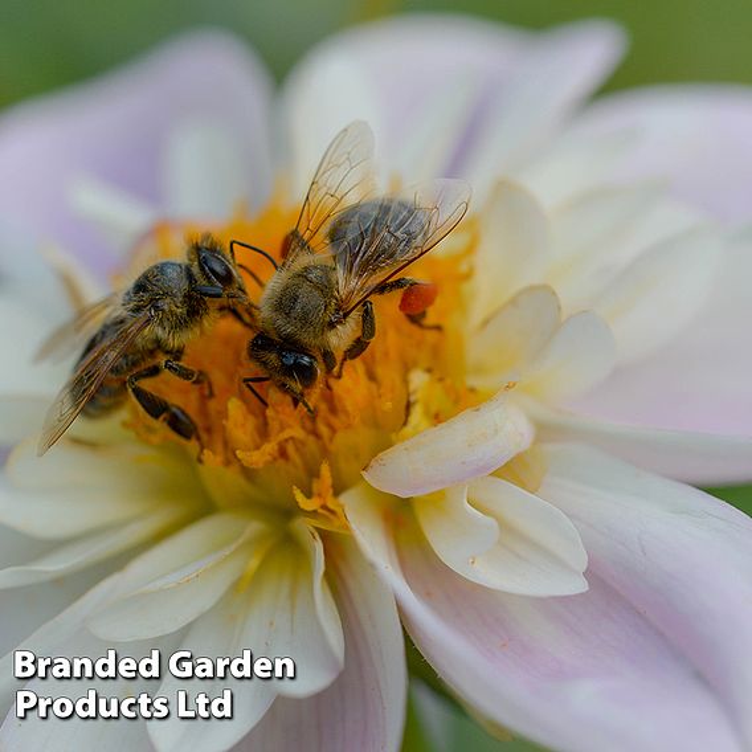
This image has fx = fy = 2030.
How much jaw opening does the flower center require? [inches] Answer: 0.6 in
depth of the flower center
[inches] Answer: 3.6 in
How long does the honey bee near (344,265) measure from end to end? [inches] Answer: 0.5 in
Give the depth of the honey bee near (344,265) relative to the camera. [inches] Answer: 3.6 in
